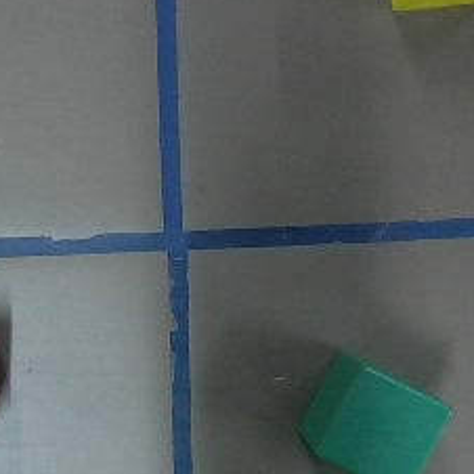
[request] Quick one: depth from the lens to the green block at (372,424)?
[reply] 479 mm
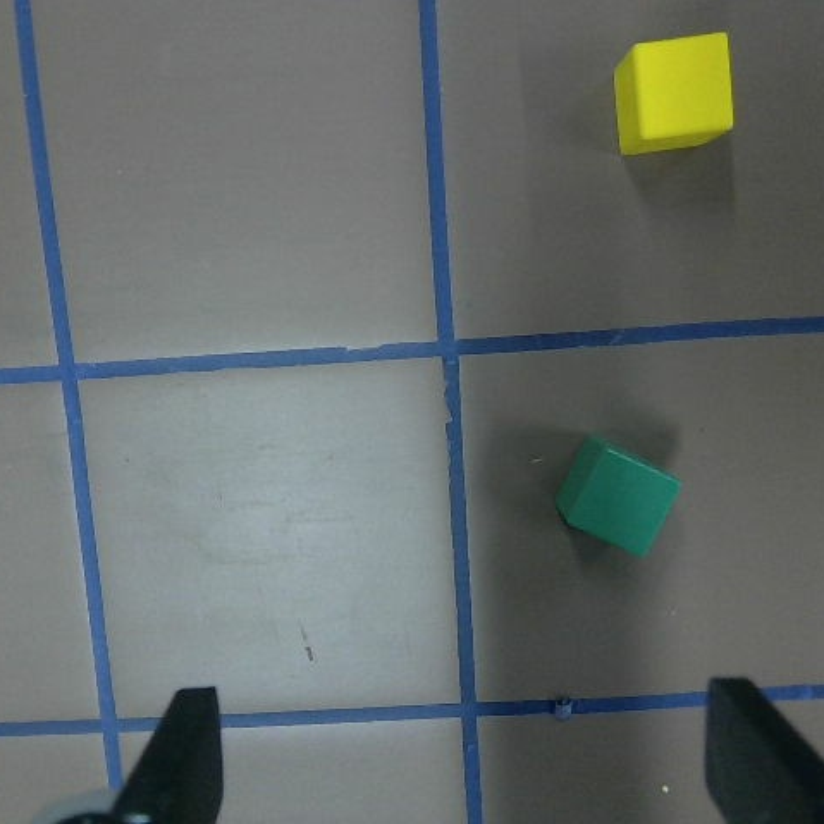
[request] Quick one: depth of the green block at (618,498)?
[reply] 471 mm
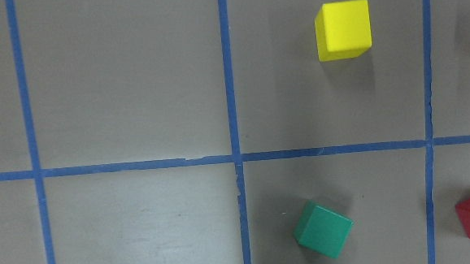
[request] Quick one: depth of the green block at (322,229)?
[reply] 447 mm
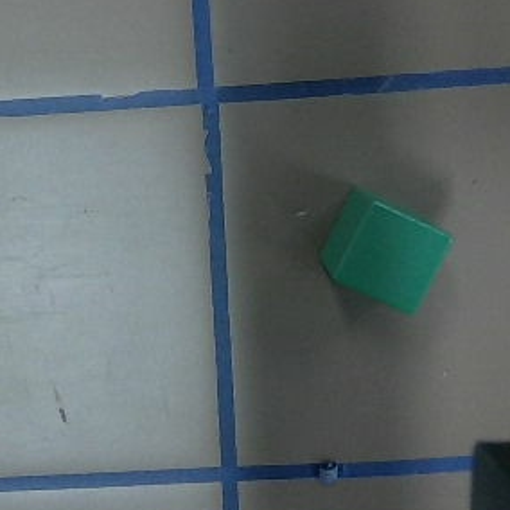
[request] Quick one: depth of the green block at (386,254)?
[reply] 470 mm
